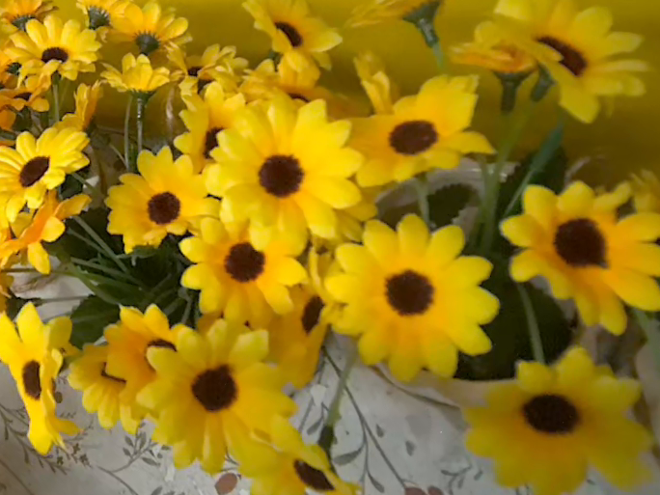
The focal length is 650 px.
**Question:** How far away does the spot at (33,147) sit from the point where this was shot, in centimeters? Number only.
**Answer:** 19.8

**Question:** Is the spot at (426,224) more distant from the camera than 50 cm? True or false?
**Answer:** false

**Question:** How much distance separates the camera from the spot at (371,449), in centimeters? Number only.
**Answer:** 30.5

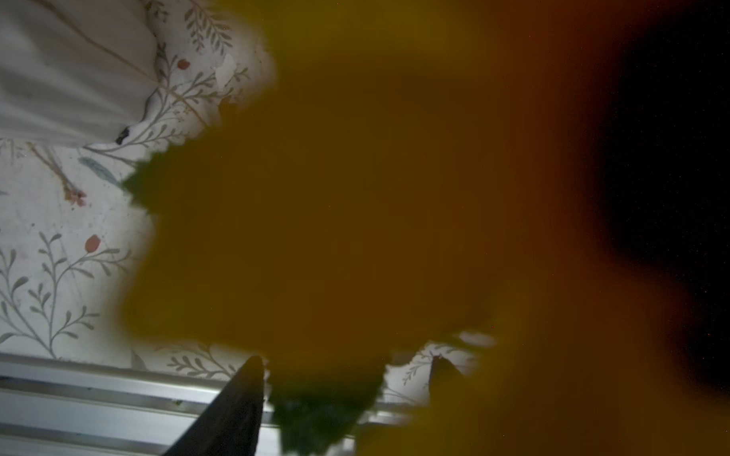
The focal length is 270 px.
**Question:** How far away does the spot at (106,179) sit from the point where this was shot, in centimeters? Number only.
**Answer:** 14.5

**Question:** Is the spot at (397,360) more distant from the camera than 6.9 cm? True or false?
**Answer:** true

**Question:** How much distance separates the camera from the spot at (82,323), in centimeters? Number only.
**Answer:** 15.3

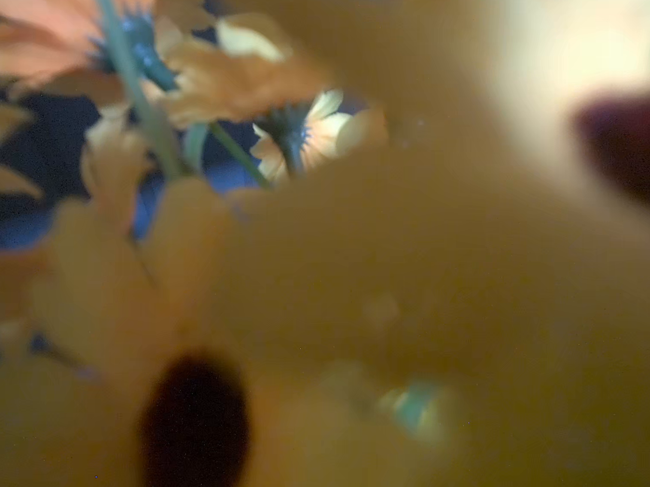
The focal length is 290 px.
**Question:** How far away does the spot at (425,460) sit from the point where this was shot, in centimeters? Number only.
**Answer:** 4.2

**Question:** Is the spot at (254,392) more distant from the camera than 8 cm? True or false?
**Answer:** false

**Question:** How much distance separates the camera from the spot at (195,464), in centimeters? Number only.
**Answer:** 4.6

